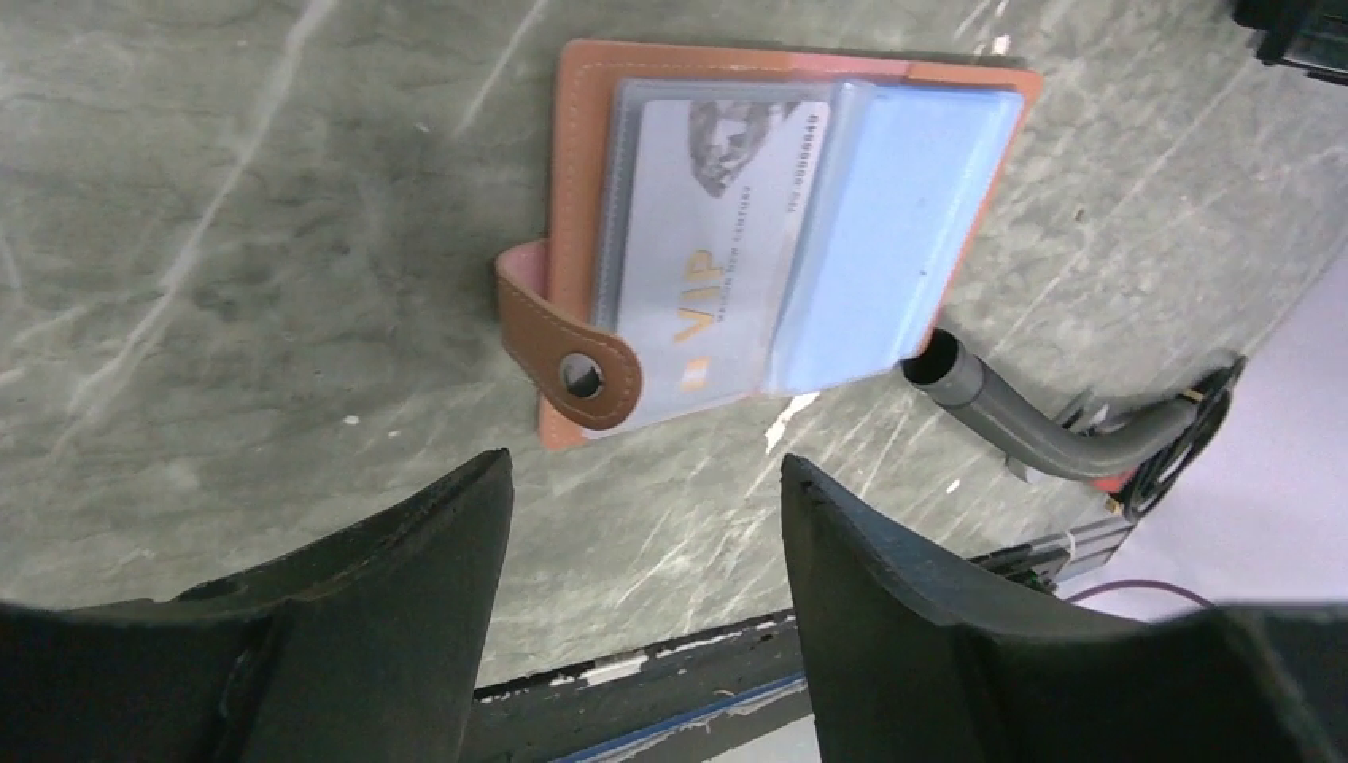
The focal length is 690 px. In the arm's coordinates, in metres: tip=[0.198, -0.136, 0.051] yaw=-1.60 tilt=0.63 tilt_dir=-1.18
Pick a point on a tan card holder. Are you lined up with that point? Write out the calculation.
Tan card holder: at (576, 174)
Where the gripper would land if lowered vertically: (553, 364)
Error right in the image ≈ 0.006 m
Error up in the image ≈ 0.052 m
Image right, in the arm's axes = (cos(yaw), sin(yaw)) = (cos(-1.60), sin(-1.60)) = (-0.029, -1.000)
Image up, in the arm's axes = (-sin(yaw), cos(yaw)) = (1.000, -0.029)
Move = error right · image right + error up · image up = 0.006 · (-0.029, -1.000) + 0.052 · (1.000, -0.029) = (0.052, -0.008) m
Target = tip + move = (0.198, -0.136) + (0.052, -0.008) = (0.250, -0.144) m
Distance to move = √(0.052² + (-0.008)²) = 0.053 m
Lined up (within 0.02 m)? 0.053 ≥ 0.02, so no
